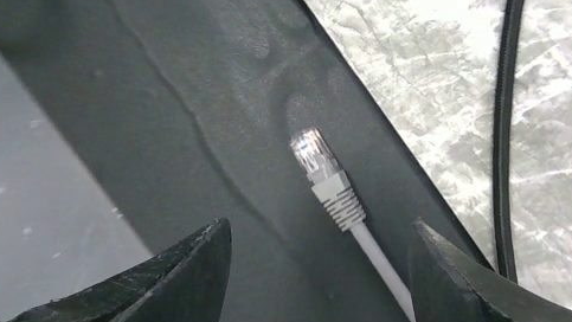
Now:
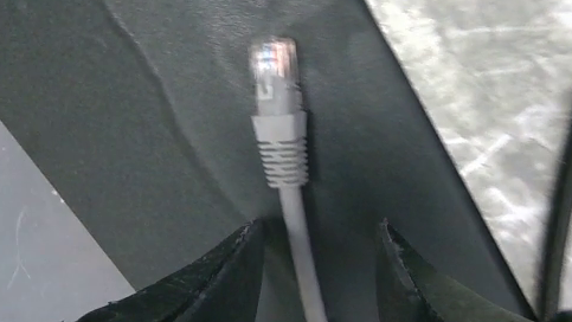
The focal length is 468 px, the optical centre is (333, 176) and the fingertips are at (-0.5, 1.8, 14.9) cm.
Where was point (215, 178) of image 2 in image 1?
[237, 185]
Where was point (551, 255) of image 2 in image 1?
[499, 221]
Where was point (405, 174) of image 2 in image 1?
[379, 168]
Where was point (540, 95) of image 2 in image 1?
[468, 98]
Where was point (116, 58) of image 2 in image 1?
[163, 102]
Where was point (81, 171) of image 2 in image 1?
[135, 190]
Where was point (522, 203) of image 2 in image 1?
[470, 181]
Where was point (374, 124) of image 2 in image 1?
[352, 132]
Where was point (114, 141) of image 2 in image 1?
[160, 163]
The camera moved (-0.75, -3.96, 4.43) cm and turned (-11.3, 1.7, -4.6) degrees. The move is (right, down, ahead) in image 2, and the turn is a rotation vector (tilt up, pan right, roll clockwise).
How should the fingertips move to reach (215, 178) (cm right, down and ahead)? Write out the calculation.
Match in image 1: (237, 185)
Lens distortion: small
With the camera's turn undone = (237, 185) rotated by (11.3, -1.7, 4.6) degrees = (224, 83)
Disparity in y = 83 - 178 = -95 px
Pixels from centre = 83 - 176 = -93 px
Depth = (focal length * move down - pixels from centre * move ahead) / disparity = (468 * (-3.96) - (-93) * 4.43) / (-95) = (-1853.28 - (-411.99)) / (-95) = -1441.29 / (-95) = 15.2 cm
Right of the camera = (x - centre x) * depth / focal length = (215 - 333) * 15.2 / 468 = -3.8 cm
Down from the camera = (y - centre y) * depth / focal length = (178 - 176) * 15.2 / 468 = 0.1 cm
Offset = (right, down, depth) - fingertips = (-3.8, 0.1, 15.2) - (-0.5, 1.8, 14.9) = (-3.3, -1.7, 0.3) cm
Between the fingers? maybe
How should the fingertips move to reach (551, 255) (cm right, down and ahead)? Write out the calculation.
Match in image 1: (499, 221)
Lens distortion: small
With the camera's turn undone = (499, 221) rotated by (11.3, -1.7, 4.6) degrees = (483, 141)
Disparity in y = 141 - 255 = -114 px
Pixels from centre = 141 - 176 = -35 px
Depth = (focal length * move down - pixels from centre * move ahead) / disparity = (468 * (-3.96) - (-35) * 4.43) / (-114) = (-1853.28 - (-155.05)) / (-114) = -1698.23 / (-114) = 14.9 cm
Right of the camera = (x - centre x) * depth / focal length = (551 - 333) * 14.9 / 468 = 6.9 cm
Down from the camera = (y - centre y) * depth / focal length = (255 - 176) * 14.9 / 468 = 2.5 cm
Offset = (right, down, depth) - fingertips = (6.9, 2.5, 14.9) - (-0.5, 1.8, 14.9) = (7.4, 0.7, 0.0) cm
Between the fingers? no
